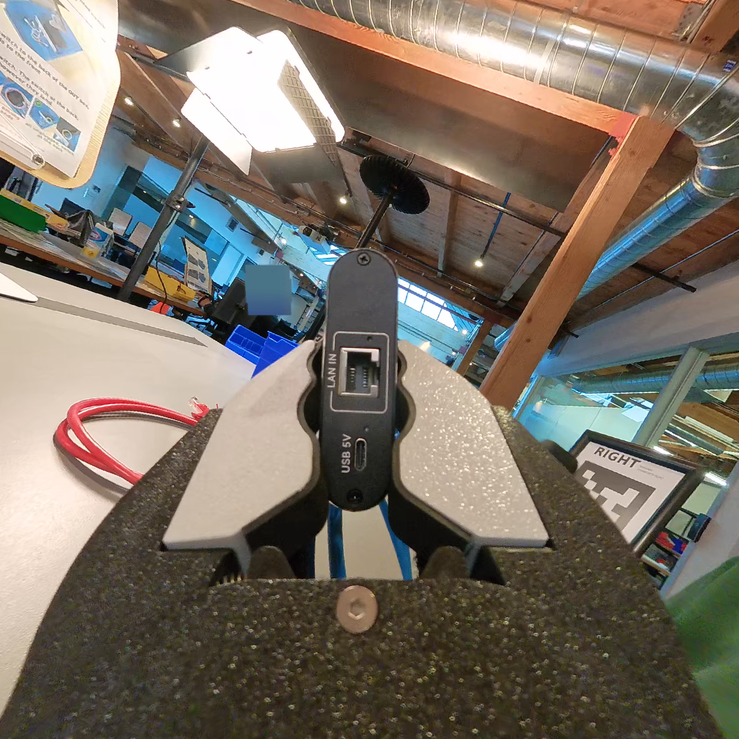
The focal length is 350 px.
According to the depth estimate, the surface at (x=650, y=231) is 2273 mm from the camera.
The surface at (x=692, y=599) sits 310 mm from the camera.
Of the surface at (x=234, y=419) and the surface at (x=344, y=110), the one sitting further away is the surface at (x=344, y=110).
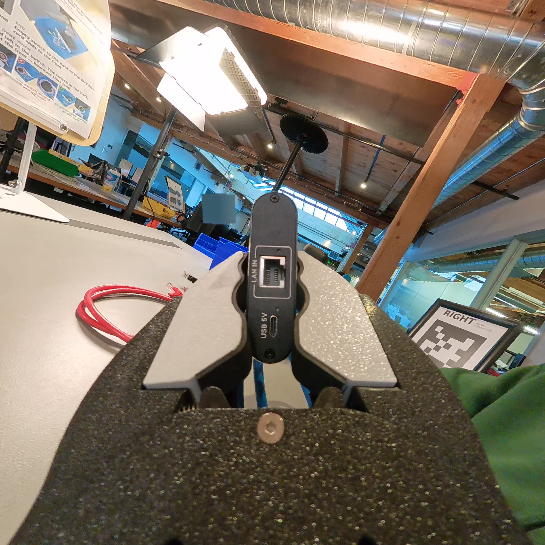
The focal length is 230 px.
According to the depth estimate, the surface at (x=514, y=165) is 2967 mm from the camera.
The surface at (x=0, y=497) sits 95 mm from the camera.
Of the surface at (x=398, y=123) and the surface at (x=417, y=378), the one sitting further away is the surface at (x=398, y=123).
